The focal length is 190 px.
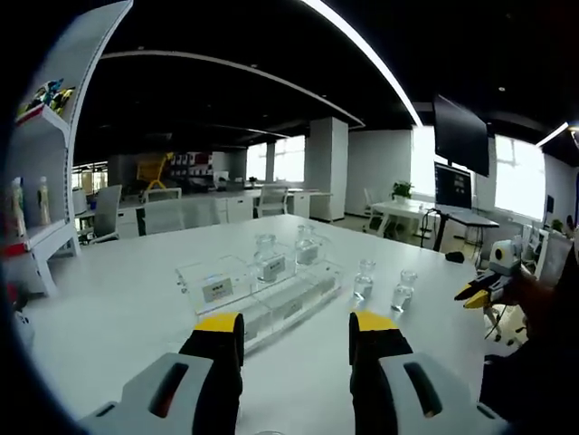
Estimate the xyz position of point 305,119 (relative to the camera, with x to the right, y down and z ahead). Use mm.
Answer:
(247, -2583, 4395)

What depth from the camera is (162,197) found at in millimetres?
1693

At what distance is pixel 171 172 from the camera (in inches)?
172.11

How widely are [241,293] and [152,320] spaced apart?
0.211 metres

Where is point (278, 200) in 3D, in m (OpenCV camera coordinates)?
(-0.262, -0.299, 2.866)

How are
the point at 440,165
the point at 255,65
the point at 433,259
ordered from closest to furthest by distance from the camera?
1. the point at 433,259
2. the point at 440,165
3. the point at 255,65

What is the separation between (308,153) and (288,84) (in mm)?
2089

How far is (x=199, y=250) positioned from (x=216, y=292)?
1.460ft

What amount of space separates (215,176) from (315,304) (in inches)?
211.30

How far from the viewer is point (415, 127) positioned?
373.1 cm

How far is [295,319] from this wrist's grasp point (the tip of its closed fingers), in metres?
0.245

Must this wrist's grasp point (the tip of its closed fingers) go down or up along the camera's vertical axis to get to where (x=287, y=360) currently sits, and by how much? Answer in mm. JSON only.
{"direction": "down", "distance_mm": 163}

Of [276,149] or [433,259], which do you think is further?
[276,149]

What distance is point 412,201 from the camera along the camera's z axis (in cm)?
310.4

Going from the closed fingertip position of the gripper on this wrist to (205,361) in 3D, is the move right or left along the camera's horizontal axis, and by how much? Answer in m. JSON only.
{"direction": "left", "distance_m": 0.032}

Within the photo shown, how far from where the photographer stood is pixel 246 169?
559.5 centimetres

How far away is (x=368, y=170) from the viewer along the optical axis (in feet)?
15.713

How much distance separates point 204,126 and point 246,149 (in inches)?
63.30

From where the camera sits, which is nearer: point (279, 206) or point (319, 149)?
point (279, 206)

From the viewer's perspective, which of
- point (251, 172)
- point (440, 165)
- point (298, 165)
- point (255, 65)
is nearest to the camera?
point (440, 165)

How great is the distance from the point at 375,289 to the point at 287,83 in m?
3.296

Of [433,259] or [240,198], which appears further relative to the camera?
[240,198]

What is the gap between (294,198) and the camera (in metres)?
3.126

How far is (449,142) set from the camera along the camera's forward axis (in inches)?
23.93

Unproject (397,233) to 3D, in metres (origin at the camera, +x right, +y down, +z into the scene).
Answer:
(1.348, 0.168, 2.273)

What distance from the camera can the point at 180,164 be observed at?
14.744ft

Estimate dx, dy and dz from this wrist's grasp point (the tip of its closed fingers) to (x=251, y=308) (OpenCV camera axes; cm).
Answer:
(-6.9, 9.3, 15.9)
